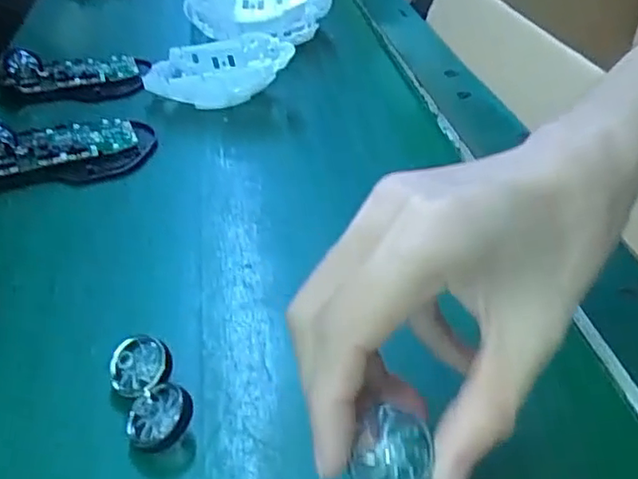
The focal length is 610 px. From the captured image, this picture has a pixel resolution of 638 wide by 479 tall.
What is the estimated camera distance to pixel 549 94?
28.62 inches

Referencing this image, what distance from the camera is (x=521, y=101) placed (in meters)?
0.74

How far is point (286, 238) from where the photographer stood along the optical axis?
33.9 centimetres

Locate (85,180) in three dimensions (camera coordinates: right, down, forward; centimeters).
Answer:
(-14.1, -3.6, 37.5)

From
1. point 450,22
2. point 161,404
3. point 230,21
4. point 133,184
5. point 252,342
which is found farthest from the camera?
point 450,22

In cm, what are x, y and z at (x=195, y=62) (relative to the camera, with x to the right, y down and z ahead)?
(-9.5, -13.6, 47.7)

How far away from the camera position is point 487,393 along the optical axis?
0.17 meters

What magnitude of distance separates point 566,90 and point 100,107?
1.760 ft

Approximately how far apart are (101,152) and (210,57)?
0.13 m

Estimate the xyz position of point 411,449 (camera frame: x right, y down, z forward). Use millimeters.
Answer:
(27, 62, 180)

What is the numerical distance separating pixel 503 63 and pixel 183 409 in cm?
60.3

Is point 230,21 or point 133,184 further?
point 230,21

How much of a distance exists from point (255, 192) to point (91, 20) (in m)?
0.43

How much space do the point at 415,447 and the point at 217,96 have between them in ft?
1.07

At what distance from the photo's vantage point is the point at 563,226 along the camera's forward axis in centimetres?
17.9

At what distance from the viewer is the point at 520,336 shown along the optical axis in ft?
0.57

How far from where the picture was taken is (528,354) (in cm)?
17.5

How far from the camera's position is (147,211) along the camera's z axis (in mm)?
367

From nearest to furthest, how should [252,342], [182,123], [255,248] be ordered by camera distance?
[252,342] → [255,248] → [182,123]

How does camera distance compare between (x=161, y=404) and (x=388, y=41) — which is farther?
(x=388, y=41)

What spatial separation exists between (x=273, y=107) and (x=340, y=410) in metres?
0.32

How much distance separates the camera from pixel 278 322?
290 millimetres

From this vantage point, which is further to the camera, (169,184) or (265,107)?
(265,107)
